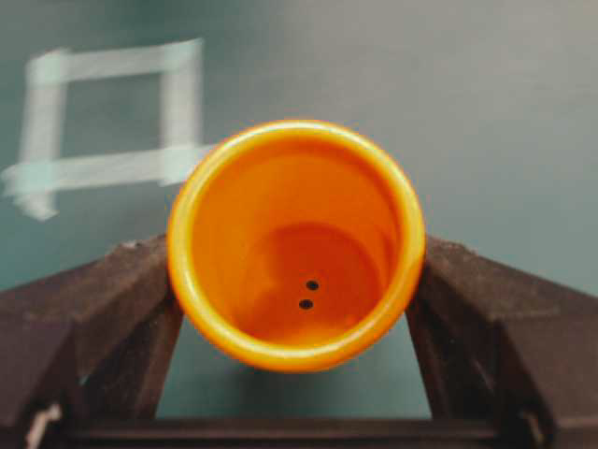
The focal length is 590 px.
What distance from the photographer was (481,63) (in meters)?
0.23

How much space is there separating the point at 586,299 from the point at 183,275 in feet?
0.25

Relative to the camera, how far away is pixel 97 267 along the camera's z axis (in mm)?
127

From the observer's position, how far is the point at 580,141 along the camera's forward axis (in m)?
0.21

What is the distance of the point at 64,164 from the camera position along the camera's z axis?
216 millimetres

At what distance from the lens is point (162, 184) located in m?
0.21

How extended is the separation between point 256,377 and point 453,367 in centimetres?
7.2

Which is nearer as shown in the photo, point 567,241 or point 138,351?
point 138,351

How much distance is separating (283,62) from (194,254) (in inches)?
4.88

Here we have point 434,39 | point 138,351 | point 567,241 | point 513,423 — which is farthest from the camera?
point 434,39

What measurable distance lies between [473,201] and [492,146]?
24 mm

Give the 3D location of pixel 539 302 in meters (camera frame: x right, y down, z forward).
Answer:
(0.042, 0.014, 0.100)

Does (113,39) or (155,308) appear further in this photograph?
(113,39)

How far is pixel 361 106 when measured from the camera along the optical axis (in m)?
0.22

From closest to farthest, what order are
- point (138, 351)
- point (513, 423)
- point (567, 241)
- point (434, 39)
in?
point (513, 423) < point (138, 351) < point (567, 241) < point (434, 39)

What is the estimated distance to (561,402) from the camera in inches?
3.41

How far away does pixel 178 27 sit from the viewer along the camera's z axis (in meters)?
0.24

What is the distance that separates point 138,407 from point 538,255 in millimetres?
137

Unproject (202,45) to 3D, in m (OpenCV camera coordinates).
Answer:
(-0.034, -0.070, 0.238)

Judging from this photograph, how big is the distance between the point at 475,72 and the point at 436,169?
0.05m

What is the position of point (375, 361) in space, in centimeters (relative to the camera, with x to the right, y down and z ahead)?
(2.7, 4.3, 18.2)

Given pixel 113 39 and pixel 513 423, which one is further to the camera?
pixel 113 39

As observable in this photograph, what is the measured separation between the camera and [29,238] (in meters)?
0.20
